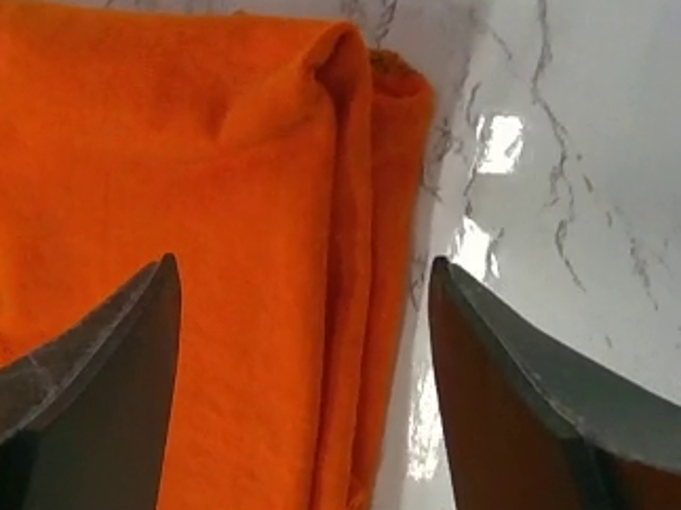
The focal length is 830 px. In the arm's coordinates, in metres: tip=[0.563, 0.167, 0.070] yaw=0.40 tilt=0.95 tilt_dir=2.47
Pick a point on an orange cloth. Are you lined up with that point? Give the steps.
Orange cloth: pixel (13, 152)
Going straight down, the gripper lands at: (430, 245)
Offset right in the image ≈ -0.106 m
Offset up in the image ≈ 0.020 m
Image right, in the arm's axes = (cos(yaw), sin(yaw)) = (cos(0.40), sin(0.40)) = (0.921, 0.389)
Image up, in the arm's axes = (-sin(yaw), cos(yaw)) = (-0.389, 0.921)
Move = offset right · image right + offset up · image up = -0.106 · (0.921, 0.389) + 0.020 · (-0.389, 0.921) = (-0.105, -0.023) m
Target = tip + move = (0.563, 0.167) + (-0.105, -0.023) = (0.458, 0.144) m
Length of the move = √((-0.105)² + (-0.023)²) = 0.107 m
Lined up (within 0.02 m)? 0.107 ≥ 0.02, so no
